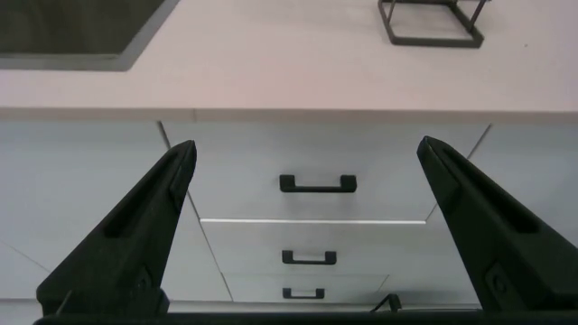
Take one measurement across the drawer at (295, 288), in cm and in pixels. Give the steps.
Real size ≈ 34.3 cm
Edges: (229, 288), (378, 289)
Size in the image = sqrt((378 - 229)^2 + (289 - 288)^2) = 149 px
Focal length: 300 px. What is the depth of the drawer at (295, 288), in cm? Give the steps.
Depth = focal length * real size / size in the image = 300 * 34.3 / 149 = 69.1 cm
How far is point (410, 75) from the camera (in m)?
0.306
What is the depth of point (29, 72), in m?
0.306
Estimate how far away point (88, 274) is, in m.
0.067
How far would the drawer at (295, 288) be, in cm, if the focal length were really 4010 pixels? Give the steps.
Depth = focal length * real size / size in the image = 4010 * 34.3 / 149 = 923.1 cm
